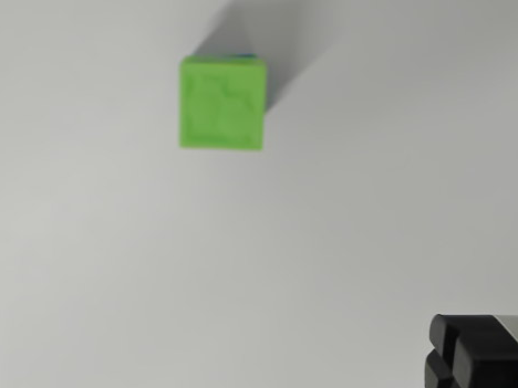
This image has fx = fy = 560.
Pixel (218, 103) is 10.2 cm above the table.
